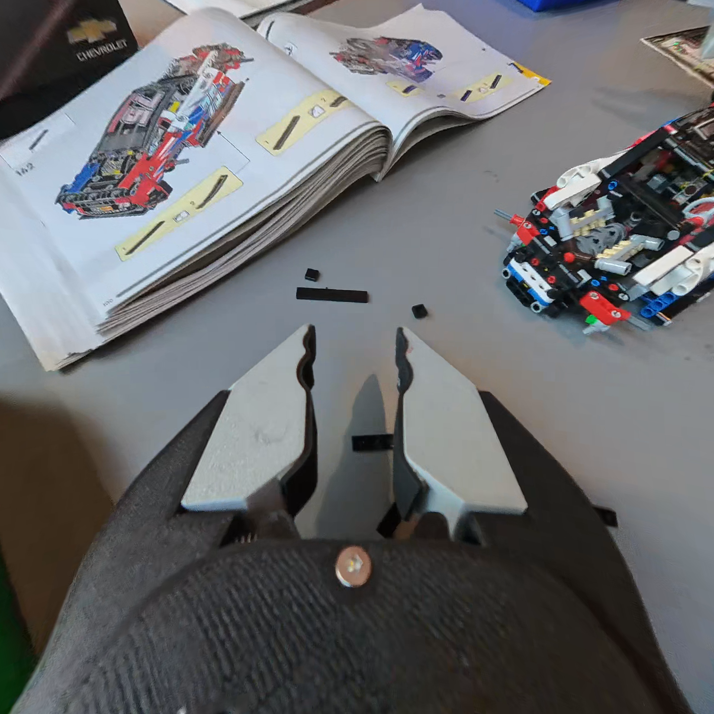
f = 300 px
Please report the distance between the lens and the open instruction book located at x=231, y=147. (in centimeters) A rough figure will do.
20 cm
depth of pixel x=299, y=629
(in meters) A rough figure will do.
0.04 m
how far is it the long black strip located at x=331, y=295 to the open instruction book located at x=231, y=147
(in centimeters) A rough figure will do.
12 cm
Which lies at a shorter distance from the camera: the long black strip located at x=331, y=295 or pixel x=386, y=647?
pixel x=386, y=647
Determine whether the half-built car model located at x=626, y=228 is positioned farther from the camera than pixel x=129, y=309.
yes
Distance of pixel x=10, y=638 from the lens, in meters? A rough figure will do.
0.12 m
